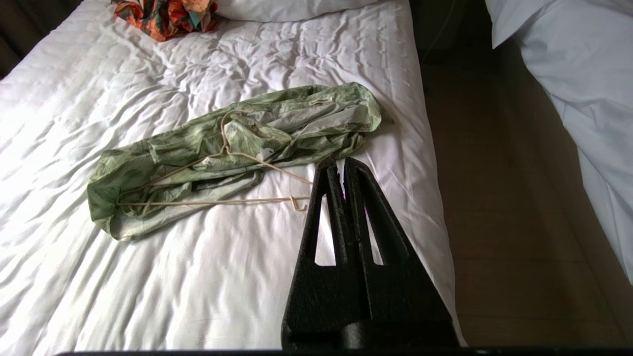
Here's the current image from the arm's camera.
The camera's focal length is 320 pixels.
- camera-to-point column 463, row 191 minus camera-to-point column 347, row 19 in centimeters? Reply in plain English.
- 36.7 centimetres more distance.
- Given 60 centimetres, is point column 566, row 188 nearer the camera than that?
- no
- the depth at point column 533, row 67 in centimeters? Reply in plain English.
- I'd say 115.9 centimetres.
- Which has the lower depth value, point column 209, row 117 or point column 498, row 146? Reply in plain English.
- Point column 209, row 117 is in front.
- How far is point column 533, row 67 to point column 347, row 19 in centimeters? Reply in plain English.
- ~71.8 centimetres
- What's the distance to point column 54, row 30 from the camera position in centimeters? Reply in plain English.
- 101.6 centimetres.
